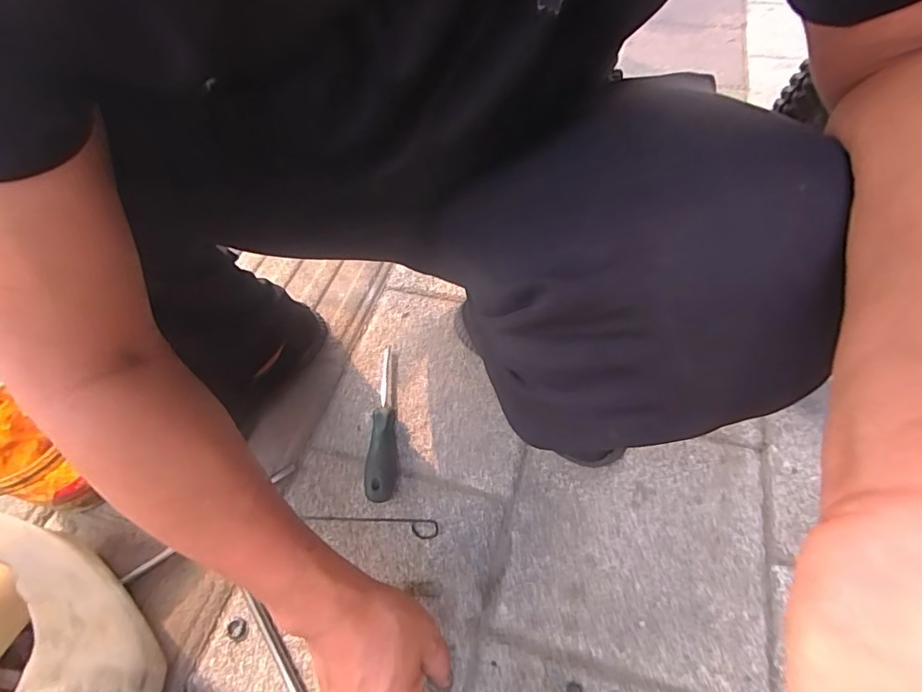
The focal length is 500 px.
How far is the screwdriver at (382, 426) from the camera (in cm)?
59.4
